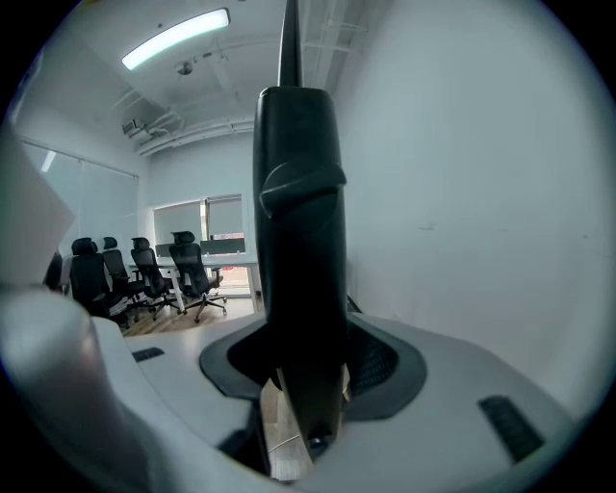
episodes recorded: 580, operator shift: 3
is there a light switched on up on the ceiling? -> yes, there's a bright light on up there.
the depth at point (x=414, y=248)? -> around 78.6 centimeters
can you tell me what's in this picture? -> it's a fisheye view of a white-walled office with a tall black object up close in the middle, light-coloured desk surfaces around it, and black office chairs by a window at the back left.
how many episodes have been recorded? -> 580 episodes
